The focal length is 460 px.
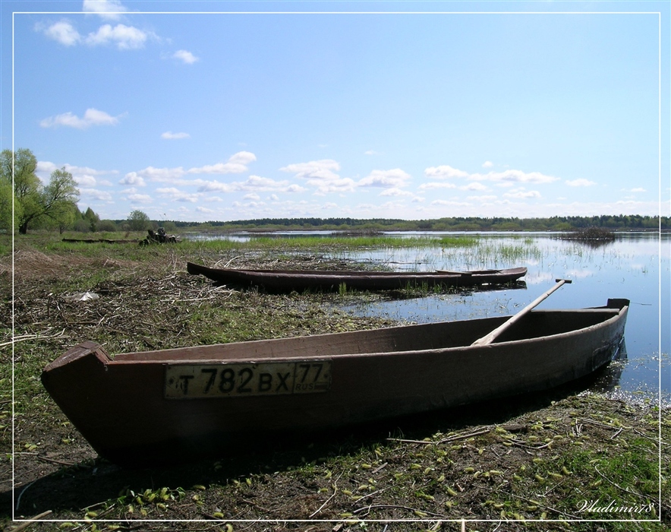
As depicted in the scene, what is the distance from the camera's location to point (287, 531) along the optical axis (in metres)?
2.35

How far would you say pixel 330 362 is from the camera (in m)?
3.07

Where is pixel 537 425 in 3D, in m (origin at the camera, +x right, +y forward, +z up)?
(1.60, 3.67, -1.27)

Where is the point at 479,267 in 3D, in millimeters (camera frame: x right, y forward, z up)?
(5252, 16906, -69)

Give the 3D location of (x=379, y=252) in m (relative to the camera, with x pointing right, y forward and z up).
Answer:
(2.15, 22.77, 0.65)

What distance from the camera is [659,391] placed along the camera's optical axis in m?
4.61

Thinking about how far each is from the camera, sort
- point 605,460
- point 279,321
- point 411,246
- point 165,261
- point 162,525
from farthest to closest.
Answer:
point 411,246 > point 165,261 > point 279,321 > point 605,460 > point 162,525

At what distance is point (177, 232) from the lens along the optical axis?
1909 inches

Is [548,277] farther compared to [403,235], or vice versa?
[403,235]

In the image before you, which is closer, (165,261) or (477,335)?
(477,335)

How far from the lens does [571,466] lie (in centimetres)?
298

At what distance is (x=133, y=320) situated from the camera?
637cm

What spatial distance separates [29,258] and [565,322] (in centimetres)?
1239

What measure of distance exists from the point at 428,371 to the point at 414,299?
6940 mm

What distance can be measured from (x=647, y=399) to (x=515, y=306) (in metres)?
5.14

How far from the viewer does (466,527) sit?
95.4 inches

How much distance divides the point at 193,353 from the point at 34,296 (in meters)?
5.55

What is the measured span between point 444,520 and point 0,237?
26038mm

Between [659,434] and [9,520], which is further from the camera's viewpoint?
[659,434]

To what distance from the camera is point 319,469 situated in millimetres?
2939

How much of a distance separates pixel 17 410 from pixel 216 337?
239 cm

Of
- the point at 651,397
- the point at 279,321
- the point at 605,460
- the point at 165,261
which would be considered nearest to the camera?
the point at 605,460

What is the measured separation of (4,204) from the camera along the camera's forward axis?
2611cm
